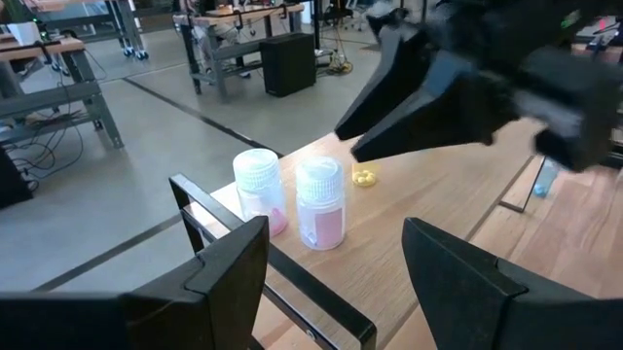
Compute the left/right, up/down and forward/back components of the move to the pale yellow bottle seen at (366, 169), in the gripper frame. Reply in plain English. Shift 0.039 m right, 0.039 m down and 0.186 m forward.
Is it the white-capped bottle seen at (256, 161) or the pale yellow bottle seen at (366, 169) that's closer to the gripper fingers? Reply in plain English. Closest is the white-capped bottle.
